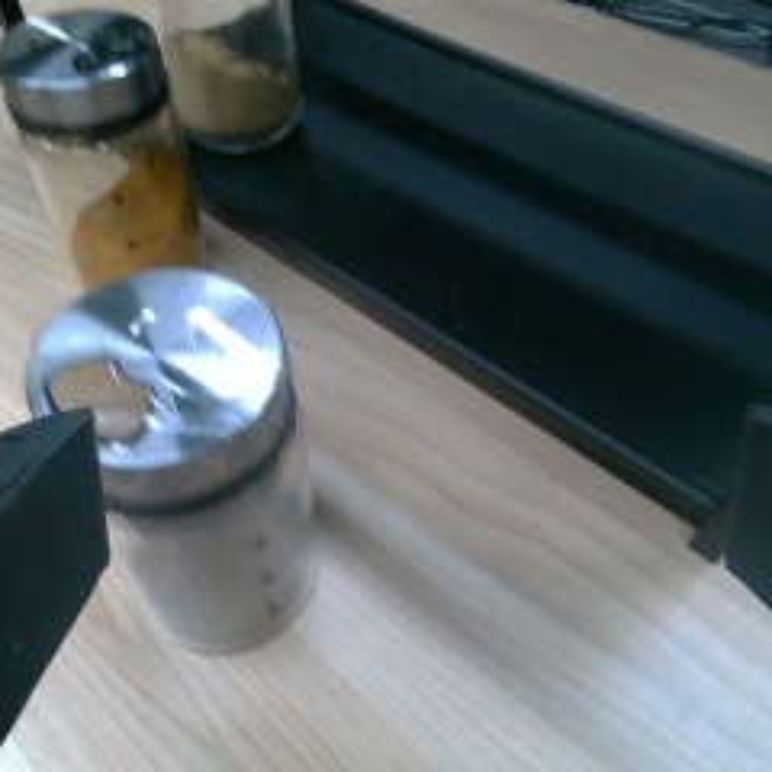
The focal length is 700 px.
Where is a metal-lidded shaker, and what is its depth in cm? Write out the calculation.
Position in the image: (75, 56)
Edge pixels: (29, 162), (175, 126)
Apparent size = sqrt((175 - 29)^2 + (162 - 126)^2) = 150 px
Physical size ≈ 5.2 cm
Distance = focal length * physical size / apparent size = 700 * 5.2 / 150 = 24.3 cm
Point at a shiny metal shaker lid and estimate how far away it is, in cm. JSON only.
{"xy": [184, 329], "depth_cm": 15.2}
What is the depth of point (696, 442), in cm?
24.0
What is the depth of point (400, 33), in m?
0.43
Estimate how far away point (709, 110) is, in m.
0.40
